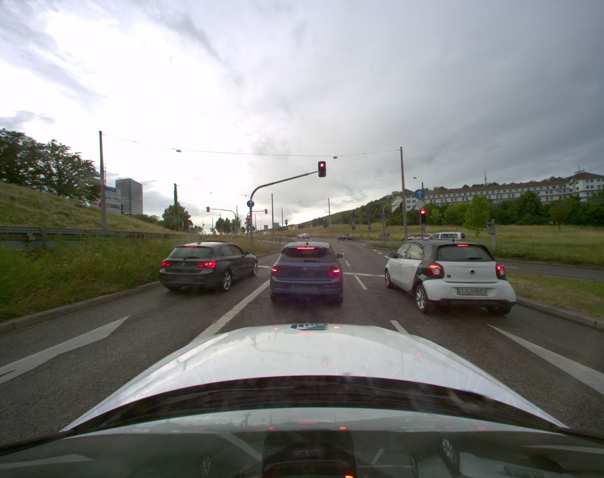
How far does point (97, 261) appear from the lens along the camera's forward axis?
620cm

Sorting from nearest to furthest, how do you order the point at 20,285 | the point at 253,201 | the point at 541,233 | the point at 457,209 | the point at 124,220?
the point at 20,285 → the point at 253,201 → the point at 124,220 → the point at 541,233 → the point at 457,209

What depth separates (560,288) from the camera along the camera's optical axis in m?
6.27

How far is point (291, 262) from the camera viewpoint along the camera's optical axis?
5022 mm

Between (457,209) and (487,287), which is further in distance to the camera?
(457,209)

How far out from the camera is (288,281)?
16.3ft

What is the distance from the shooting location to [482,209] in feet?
121

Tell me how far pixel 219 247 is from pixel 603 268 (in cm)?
1964

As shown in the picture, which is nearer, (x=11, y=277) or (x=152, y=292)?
(x=11, y=277)

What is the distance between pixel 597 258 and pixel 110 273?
912 inches

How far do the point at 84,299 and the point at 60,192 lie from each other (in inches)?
1830

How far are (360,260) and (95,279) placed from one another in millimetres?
13186

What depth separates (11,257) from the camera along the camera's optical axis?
4.99m

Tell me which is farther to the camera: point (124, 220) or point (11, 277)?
point (124, 220)

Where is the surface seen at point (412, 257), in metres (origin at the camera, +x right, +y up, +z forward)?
(2.56, -0.47, 5.45)

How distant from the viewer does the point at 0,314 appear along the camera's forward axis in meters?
3.87

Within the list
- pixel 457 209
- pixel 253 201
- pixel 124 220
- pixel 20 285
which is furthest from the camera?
pixel 457 209

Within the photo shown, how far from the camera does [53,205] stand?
85.2ft

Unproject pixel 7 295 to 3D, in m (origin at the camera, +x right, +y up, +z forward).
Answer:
(-5.43, -1.04, 4.11)

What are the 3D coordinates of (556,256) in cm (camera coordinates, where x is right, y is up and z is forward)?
(1590, -116, 1434)

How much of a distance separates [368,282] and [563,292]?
4908mm

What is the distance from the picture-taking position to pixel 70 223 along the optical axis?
76.4ft

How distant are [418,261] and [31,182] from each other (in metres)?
54.5
